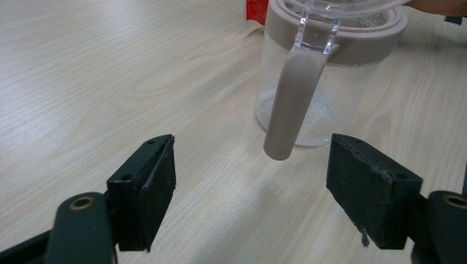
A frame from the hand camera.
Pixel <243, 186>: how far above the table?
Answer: 0.00 m.
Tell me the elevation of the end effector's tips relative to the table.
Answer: 0.06 m.
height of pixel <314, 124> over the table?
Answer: 0.03 m.
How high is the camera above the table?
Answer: 0.15 m.
